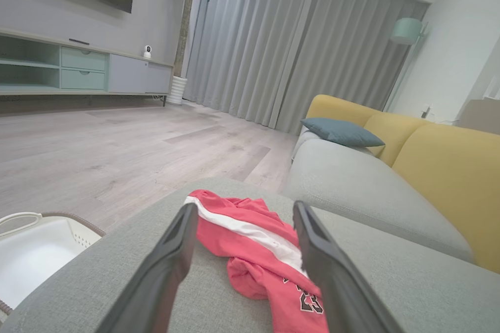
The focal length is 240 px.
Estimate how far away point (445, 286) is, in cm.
36.9
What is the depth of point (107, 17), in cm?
220.4
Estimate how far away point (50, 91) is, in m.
1.615
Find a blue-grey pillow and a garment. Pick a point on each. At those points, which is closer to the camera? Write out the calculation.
Blue-grey pillow: pixel (339, 131), depth ≈ 172.8 cm
Garment: pixel (244, 234), depth ≈ 30.1 cm
Compare the depths: 30.1 < 172.8
Closer to the camera: garment
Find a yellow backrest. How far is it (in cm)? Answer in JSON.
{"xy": [486, 174], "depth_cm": 79.0}
